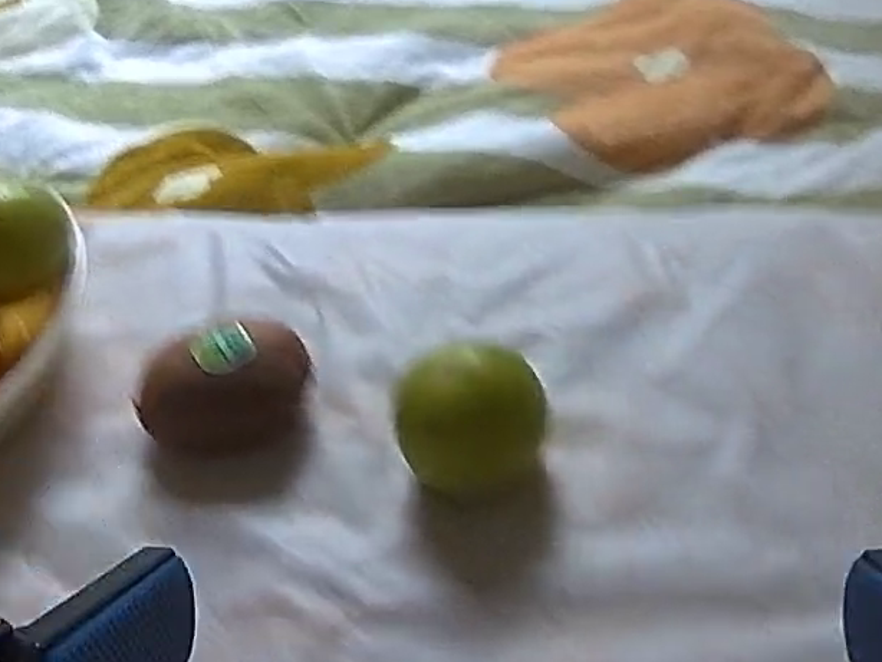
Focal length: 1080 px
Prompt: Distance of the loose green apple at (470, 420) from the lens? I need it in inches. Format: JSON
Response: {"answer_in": 13.5}

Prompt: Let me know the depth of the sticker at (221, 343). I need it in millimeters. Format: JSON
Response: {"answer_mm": 369}

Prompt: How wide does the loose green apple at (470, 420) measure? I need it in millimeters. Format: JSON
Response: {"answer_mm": 51}

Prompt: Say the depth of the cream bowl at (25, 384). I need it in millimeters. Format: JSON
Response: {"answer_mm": 362}

